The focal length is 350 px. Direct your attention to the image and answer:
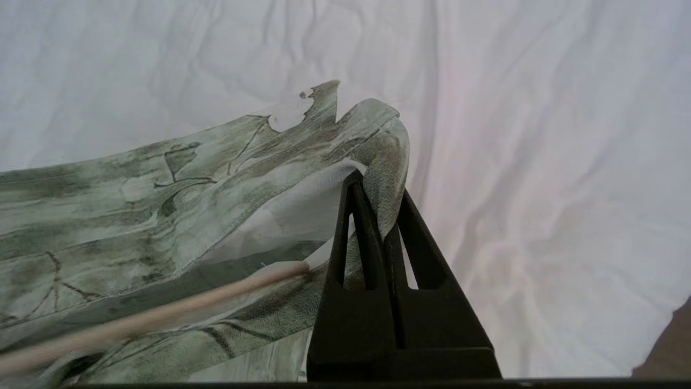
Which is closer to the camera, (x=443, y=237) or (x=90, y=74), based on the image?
(x=443, y=237)

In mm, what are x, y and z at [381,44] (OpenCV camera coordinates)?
(33, -145, 332)

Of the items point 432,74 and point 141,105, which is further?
point 141,105

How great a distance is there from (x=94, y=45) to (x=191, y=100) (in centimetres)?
18.8

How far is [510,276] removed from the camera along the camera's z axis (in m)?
0.32

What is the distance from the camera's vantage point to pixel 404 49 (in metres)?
0.32

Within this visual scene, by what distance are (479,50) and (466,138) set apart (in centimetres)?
7.5

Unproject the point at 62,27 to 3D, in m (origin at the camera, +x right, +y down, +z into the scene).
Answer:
(-0.402, -0.239, 0.489)

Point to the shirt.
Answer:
[135, 184]

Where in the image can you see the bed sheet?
[540,162]

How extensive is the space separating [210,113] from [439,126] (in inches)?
10.49

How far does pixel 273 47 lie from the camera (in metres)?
0.38

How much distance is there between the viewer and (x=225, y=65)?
403 mm

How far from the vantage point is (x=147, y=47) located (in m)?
0.45

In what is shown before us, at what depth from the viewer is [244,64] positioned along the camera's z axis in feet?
1.29

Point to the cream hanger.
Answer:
[162,316]

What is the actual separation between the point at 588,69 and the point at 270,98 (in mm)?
296

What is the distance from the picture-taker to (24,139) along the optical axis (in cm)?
50.8

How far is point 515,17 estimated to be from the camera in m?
0.29
